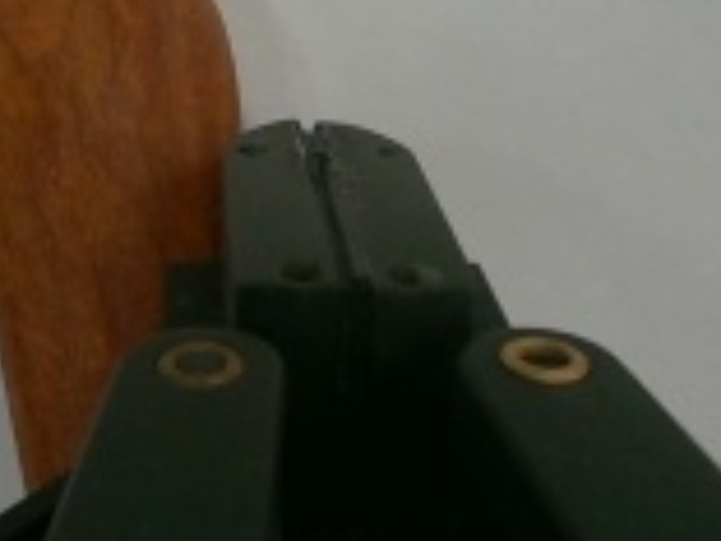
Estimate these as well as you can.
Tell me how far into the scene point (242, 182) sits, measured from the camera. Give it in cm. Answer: 9.3 cm.
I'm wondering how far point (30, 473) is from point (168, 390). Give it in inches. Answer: 1.4 in.
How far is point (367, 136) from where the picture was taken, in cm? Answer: 10.4 cm.
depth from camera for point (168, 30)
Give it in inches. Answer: 3.8 in.
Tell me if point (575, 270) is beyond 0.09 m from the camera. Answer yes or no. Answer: Yes.
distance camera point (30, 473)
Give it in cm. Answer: 9.8 cm.
